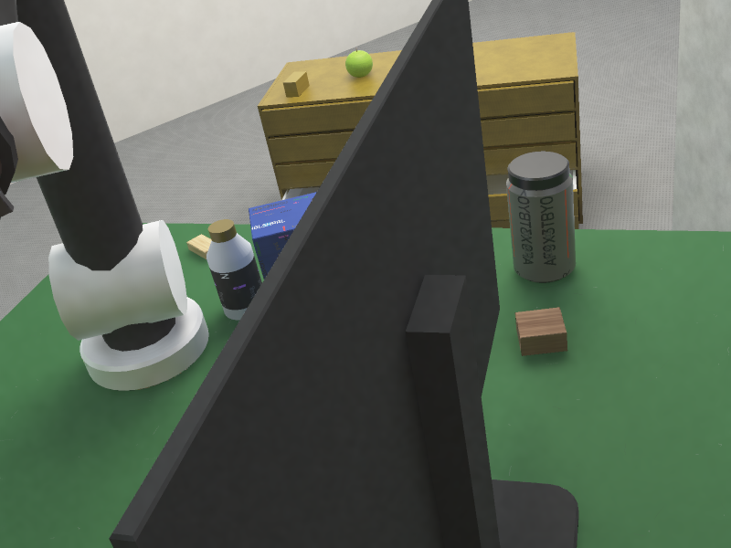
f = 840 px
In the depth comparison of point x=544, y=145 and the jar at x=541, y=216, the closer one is the jar at x=541, y=216.
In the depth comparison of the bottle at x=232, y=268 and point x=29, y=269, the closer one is the bottle at x=232, y=268.
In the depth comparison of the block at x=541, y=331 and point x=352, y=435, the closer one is point x=352, y=435.
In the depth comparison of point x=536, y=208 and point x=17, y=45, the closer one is point x=17, y=45.
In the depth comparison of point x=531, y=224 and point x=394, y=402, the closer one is point x=394, y=402.
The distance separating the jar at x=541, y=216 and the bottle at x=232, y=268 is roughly 34.9 cm.
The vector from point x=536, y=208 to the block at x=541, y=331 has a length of 13.7 cm.
